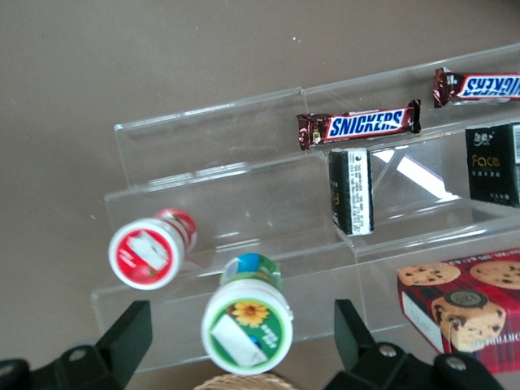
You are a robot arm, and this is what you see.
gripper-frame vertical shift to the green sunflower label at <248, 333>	down by 3.1 centimetres
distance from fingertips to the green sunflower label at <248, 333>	4.0 centimetres
